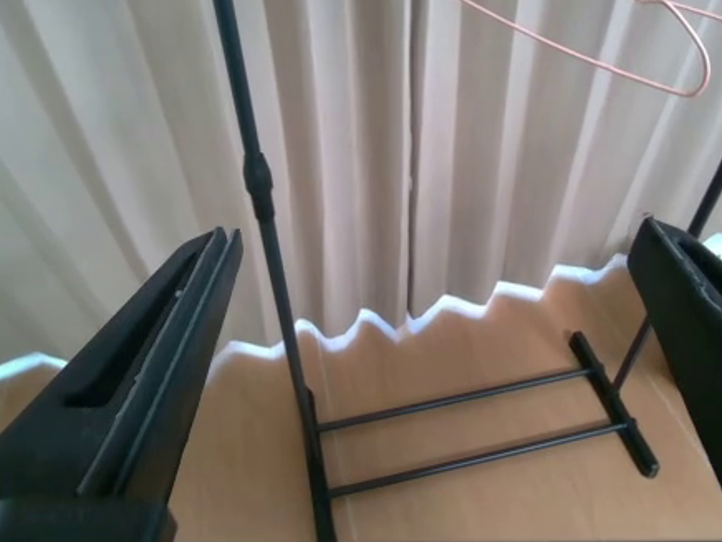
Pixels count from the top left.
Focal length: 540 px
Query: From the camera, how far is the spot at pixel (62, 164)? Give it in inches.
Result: Approx. 42.0 inches.
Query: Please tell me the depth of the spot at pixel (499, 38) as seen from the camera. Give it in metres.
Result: Approx. 1.025 metres.
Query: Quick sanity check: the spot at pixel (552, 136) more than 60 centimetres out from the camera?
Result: Yes.
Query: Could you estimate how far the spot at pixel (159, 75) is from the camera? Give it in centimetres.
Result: Approx. 98.2 centimetres.
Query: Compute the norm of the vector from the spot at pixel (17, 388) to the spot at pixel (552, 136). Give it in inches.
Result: Approx. 60.0 inches.
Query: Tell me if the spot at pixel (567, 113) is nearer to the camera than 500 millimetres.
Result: No.
